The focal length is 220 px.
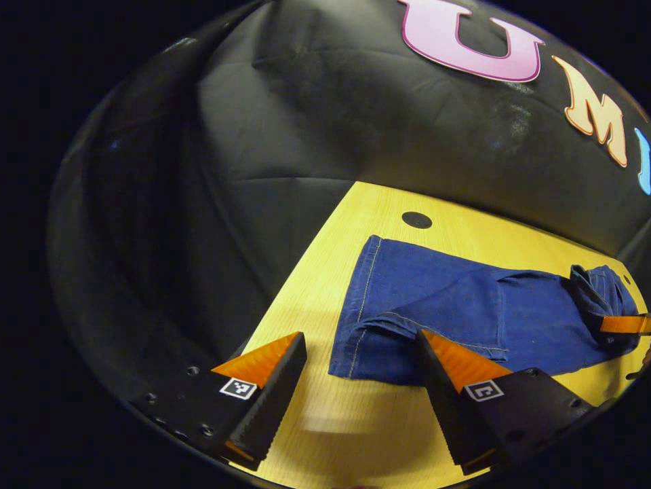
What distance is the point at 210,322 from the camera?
51.6 cm

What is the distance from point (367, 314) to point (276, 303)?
0.081 metres

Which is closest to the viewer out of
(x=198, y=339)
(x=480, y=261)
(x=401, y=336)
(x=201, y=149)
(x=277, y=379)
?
(x=277, y=379)

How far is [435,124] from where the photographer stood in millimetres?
295

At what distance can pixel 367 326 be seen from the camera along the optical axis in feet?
0.506

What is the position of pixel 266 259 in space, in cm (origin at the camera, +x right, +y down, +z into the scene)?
(-15.3, 4.3, 54.8)

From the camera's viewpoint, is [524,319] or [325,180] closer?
[524,319]

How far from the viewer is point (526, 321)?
14.3 cm

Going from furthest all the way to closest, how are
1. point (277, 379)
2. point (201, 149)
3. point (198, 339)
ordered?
point (198, 339) > point (201, 149) > point (277, 379)

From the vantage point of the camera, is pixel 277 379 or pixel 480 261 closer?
pixel 277 379

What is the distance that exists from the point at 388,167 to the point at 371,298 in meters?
0.316

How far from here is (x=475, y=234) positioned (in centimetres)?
30.3

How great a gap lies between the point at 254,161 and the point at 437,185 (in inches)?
14.88

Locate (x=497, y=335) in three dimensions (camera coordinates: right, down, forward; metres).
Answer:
(0.154, 0.097, 0.137)

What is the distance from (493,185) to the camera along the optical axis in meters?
0.325

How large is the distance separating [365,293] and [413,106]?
0.357m

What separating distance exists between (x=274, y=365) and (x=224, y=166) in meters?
0.446

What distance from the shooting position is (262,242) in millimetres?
519

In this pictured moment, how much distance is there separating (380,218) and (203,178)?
1.274ft

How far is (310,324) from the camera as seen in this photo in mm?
168

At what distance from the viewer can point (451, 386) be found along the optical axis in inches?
2.58

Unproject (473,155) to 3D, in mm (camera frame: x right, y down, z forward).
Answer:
(266, -195, 303)

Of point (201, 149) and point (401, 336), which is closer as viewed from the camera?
point (401, 336)
